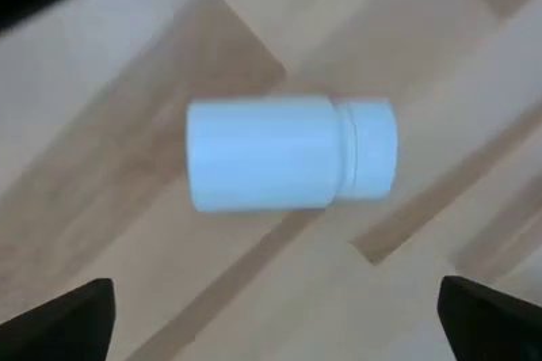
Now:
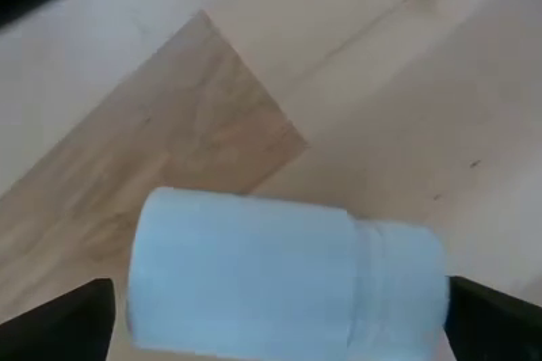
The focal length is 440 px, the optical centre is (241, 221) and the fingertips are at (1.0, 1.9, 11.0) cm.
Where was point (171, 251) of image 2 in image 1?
[213, 143]
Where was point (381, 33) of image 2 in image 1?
out of view
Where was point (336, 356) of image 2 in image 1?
[327, 195]
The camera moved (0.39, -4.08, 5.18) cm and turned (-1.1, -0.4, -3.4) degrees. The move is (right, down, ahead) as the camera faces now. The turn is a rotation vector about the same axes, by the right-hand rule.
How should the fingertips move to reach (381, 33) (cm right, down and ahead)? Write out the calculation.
Same point in image 1: out of view, so can't triangulate
Depth by eye ≈ 11.7 cm
Right of the camera = (x - centre x) · depth / focal length = (381 - 241) · 11.7 / 440 = 3.7 cm
Down from the camera = (y - centre y) · depth / focal length = (33 - 221) · 11.7 / 440 = -5.0 cm
Offset = (right, down, depth) - fingertips = (3.7, -5.0, 11.7) - (1.0, 1.9, 11.0) = (2.7, -6.9, 0.7) cm
Would closing now pinch that exact spot? no
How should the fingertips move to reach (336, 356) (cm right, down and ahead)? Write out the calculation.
Same point in image 1: (327, 195)
Lens distortion: small
Without the rotation = (327, 195) rotated by (1.1, 0.4, 3.4) degrees = (332, 192)
Disparity in y = 192 - 356 = -164 px
Pixels from centre = 192 - 221 = -29 px
Depth = (focal length · move down - pixels from centre · move ahead) / disparity = (440 · (-4.08) - (-29) · 5.18) / (-164) = (-1795.2 - (-150.22)) / (-164) = -1644.98 / (-164) = 10.0 cm
Right of the camera = (x - centre x) · depth / focal length = (336 - 241) · 10.0 / 440 = 2.2 cm
Down from the camera = (y - centre y) · depth / focal length = (356 - 221) · 10.0 / 440 = 3.1 cm
Offset = (right, down, depth) - fingertips = (2.2, 3.1, 10.0) - (1.0, 1.9, 11.0) = (1.2, 1.2, -1.0) cm
Would closing now pinch that exact spot? yes
